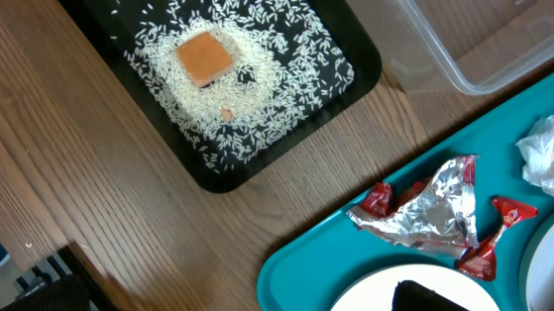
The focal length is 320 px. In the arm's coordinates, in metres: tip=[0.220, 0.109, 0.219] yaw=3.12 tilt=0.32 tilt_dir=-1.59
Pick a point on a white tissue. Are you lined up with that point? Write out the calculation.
White tissue: pixel (538, 145)
Where the gripper would land: (239, 184)
Error right in the picture ≈ 0.268 m
Error up in the picture ≈ 0.043 m
Picture right, in the arm's axes = (cos(yaw), sin(yaw)) = (cos(3.12), sin(3.12)) = (-1.000, 0.022)
Picture up, in the arm's axes = (-sin(yaw), cos(yaw)) = (-0.022, -1.000)
Move = error right · picture right + error up · picture up = 0.268 · (-1.000, 0.022) + 0.043 · (-0.022, -1.000) = (-0.269, -0.037) m
New position = tip + move = (0.220, 0.109) + (-0.269, -0.037) = (-0.049, 0.072) m
Distance to move = √((-0.269)² + (-0.037)²) = 0.272 m
Lined up (within 0.02 m)? 0.272 ≥ 0.02, so no
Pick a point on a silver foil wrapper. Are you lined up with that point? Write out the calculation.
Silver foil wrapper: pixel (430, 224)
Where the gripper would land: (239, 184)
Error right in the picture ≈ 0.177 m
Error up in the picture ≈ -0.031 m
Picture right, in the arm's axes = (cos(yaw), sin(yaw)) = (cos(3.12), sin(3.12)) = (-1.000, 0.022)
Picture up, in the arm's axes = (-sin(yaw), cos(yaw)) = (-0.022, -1.000)
Move = error right · picture right + error up · picture up = 0.177 · (-1.000, 0.022) + (-0.031) · (-0.022, -1.000) = (-0.176, 0.035) m
New position = tip + move = (0.220, 0.109) + (-0.176, 0.035) = (0.044, 0.144) m
Distance to move = √((-0.176)² + 0.035²) = 0.179 m
Lined up (within 0.02 m)? 0.179 ≥ 0.02, so no
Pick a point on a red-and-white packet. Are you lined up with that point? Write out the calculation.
Red-and-white packet: pixel (479, 262)
Where the gripper would land: (239, 184)
Error right in the picture ≈ 0.232 m
Error up in the picture ≈ -0.071 m
Picture right, in the arm's axes = (cos(yaw), sin(yaw)) = (cos(3.12), sin(3.12)) = (-1.000, 0.022)
Picture up, in the arm's axes = (-sin(yaw), cos(yaw)) = (-0.022, -1.000)
Move = error right · picture right + error up · picture up = 0.232 · (-1.000, 0.022) + (-0.071) · (-0.022, -1.000) = (-0.230, 0.076) m
New position = tip + move = (0.220, 0.109) + (-0.230, 0.076) = (-0.010, 0.185) m
Distance to move = √((-0.230)² + 0.076²) = 0.242 m
Lined up (within 0.02 m)? 0.242 ≥ 0.02, so no
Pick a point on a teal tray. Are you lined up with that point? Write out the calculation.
Teal tray: pixel (309, 271)
Where the gripper would land: (239, 184)
Error right in the picture ≈ 0.073 m
Error up in the picture ≈ -0.090 m
Picture right, in the arm's axes = (cos(yaw), sin(yaw)) = (cos(3.12), sin(3.12)) = (-1.000, 0.022)
Picture up, in the arm's axes = (-sin(yaw), cos(yaw)) = (-0.022, -1.000)
Move = error right · picture right + error up · picture up = 0.073 · (-1.000, 0.022) + (-0.090) · (-0.022, -1.000) = (-0.071, 0.092) m
New position = tip + move = (0.220, 0.109) + (-0.071, 0.092) = (0.149, 0.201) m
Distance to move = √((-0.071)² + 0.092²) = 0.116 m
Lined up (within 0.02 m)? 0.116 ≥ 0.02, so no
